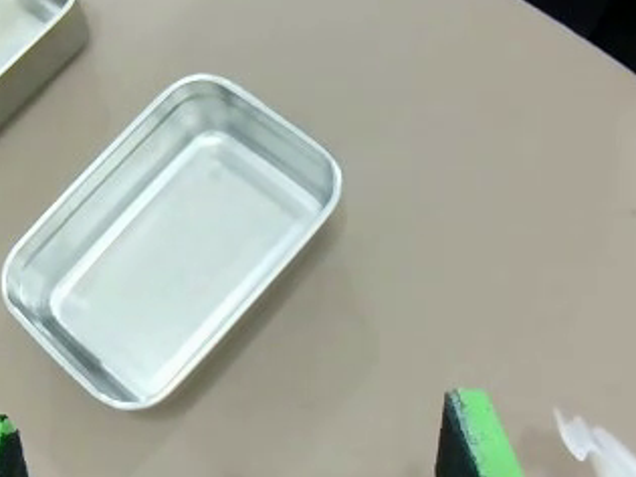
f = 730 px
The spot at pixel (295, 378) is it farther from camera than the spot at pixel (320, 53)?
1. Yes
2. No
2
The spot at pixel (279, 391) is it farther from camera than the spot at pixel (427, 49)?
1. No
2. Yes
1
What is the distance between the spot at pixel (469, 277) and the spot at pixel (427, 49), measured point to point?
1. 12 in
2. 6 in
2
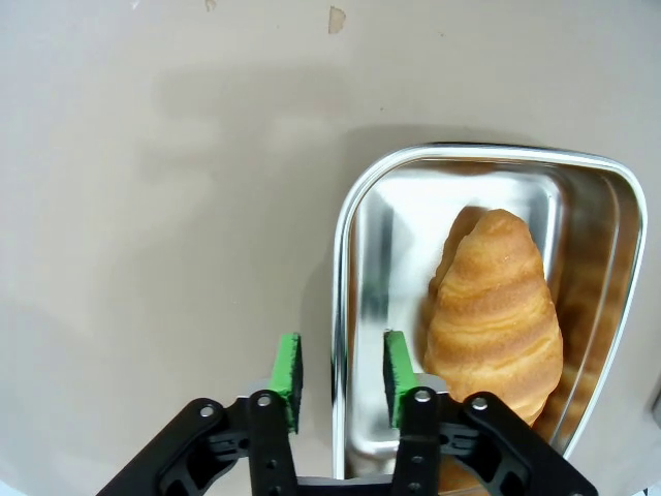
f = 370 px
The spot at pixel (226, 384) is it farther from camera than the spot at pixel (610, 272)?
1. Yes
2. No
1
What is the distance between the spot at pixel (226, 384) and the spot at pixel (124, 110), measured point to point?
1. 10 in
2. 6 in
2
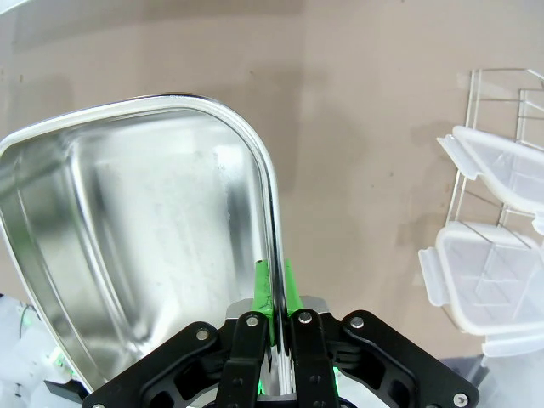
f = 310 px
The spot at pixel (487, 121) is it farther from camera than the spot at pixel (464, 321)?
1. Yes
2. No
1
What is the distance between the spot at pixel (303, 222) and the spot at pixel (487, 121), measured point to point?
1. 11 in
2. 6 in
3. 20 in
1
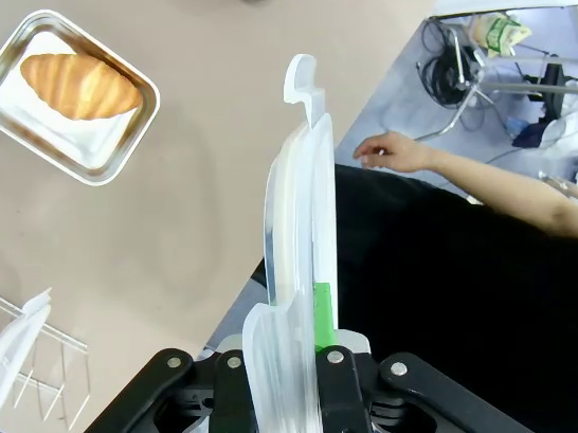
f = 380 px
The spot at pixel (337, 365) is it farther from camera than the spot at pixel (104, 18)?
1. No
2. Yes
1
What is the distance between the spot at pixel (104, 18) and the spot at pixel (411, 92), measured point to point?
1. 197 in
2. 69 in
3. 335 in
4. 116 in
2
